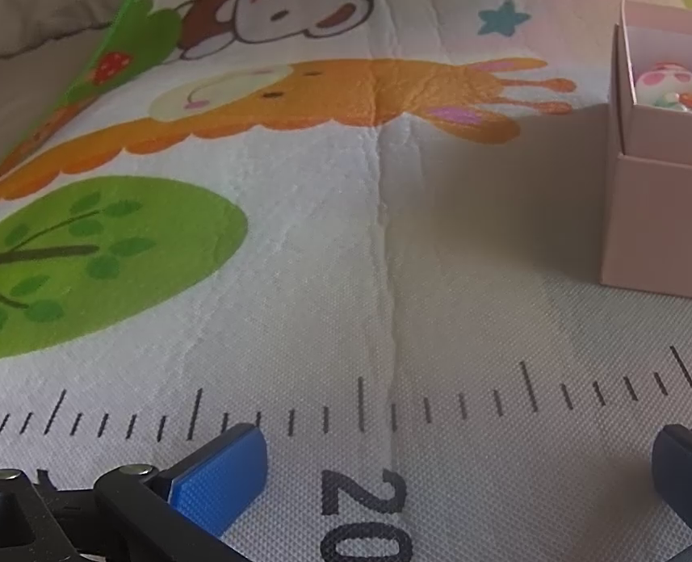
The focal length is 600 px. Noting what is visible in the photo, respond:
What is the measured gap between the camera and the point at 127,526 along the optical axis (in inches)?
3.26

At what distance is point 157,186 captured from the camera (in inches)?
11.98

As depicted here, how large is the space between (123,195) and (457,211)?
0.173 m

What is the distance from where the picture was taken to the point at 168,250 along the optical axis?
255 millimetres

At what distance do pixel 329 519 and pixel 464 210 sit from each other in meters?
0.153

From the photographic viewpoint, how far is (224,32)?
0.637m

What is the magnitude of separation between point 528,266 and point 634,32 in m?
0.196

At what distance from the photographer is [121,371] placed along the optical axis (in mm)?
196

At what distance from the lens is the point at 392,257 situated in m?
0.233

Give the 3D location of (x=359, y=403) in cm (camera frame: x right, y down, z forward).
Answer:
(0.4, 3.6, 17.5)

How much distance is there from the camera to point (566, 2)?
1.505 ft

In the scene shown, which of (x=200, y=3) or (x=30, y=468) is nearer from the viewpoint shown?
(x=30, y=468)

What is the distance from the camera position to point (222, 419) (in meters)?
0.176

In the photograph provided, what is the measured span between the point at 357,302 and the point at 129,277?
0.100 meters

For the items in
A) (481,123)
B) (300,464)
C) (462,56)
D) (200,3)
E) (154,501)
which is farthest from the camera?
(200,3)

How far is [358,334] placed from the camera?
200 mm

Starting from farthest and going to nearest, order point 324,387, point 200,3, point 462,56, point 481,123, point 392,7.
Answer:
point 200,3, point 392,7, point 462,56, point 481,123, point 324,387

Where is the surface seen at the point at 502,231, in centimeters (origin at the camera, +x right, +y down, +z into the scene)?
(6.3, -2.0, 23.9)

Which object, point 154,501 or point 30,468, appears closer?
point 154,501

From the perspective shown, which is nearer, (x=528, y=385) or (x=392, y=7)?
(x=528, y=385)

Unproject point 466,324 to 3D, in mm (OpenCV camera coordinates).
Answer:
(40, 14, 198)

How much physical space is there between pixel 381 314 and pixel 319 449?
0.195 ft

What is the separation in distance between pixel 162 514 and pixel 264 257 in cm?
16.4
